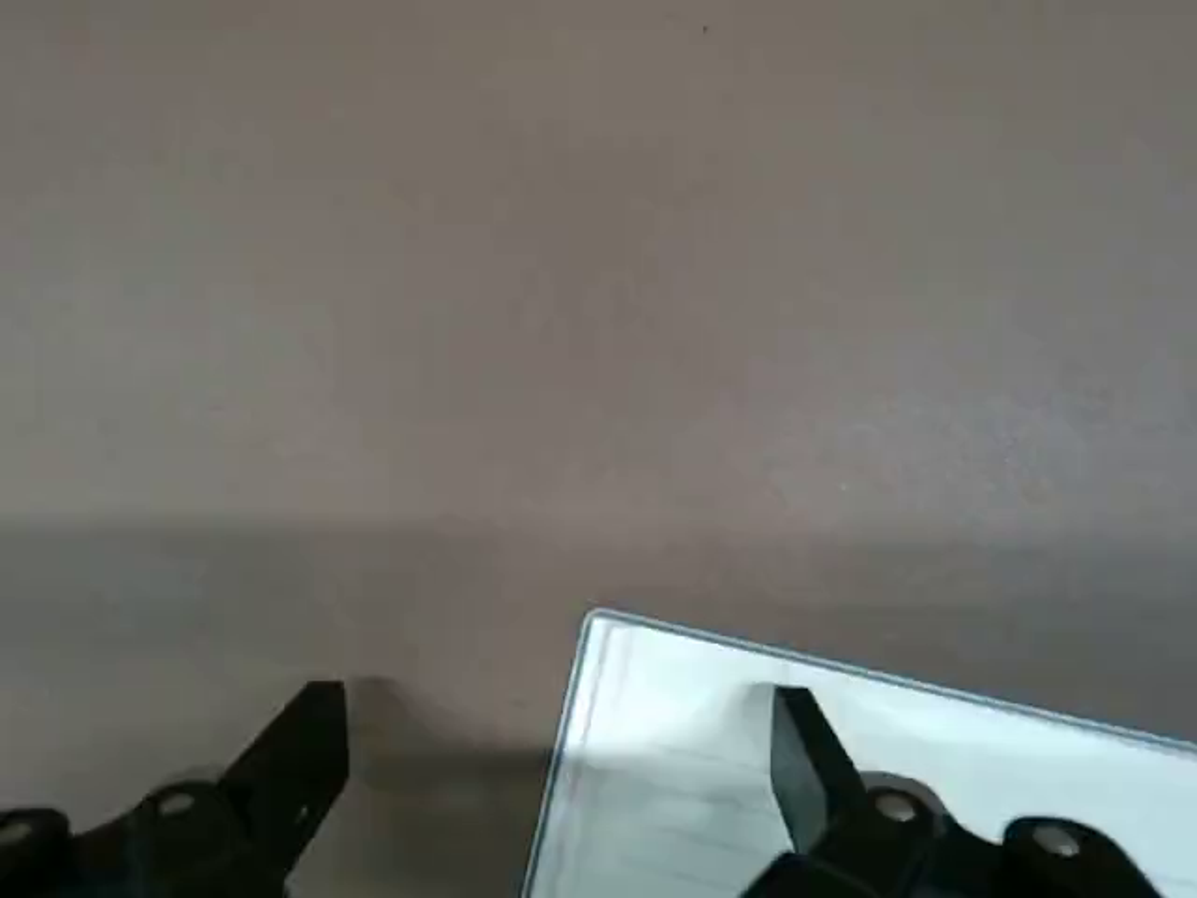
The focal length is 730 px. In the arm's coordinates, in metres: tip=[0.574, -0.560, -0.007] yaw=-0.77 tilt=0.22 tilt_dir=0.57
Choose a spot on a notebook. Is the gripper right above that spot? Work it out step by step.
Notebook: at (659, 809)
Going straight down, the gripper lands at: (563, 694)
Offset right in the image ≈ 0.019 m
Offset up in the image ≈ -0.021 m
Image right, in the arm's axes = (cos(yaw), sin(yaw)) = (cos(-0.77), sin(-0.77)) = (0.718, -0.696)
Image up, in the arm's axes = (-sin(yaw), cos(yaw)) = (0.696, 0.718)
Move = offset right * image right + offset up * image up = 0.019 * (0.718, -0.696) + (-0.021) * (0.696, 0.718) = (-0.001, -0.028) m
Target = tip + move = (0.574, -0.560) + (-0.001, -0.028) = (0.573, -0.588) m
Length of the move = sqrt((-0.001)^2 + (-0.028)^2) = 0.028 m
Lined up (within 0.02 m)? 0.028 >= 0.02, so no
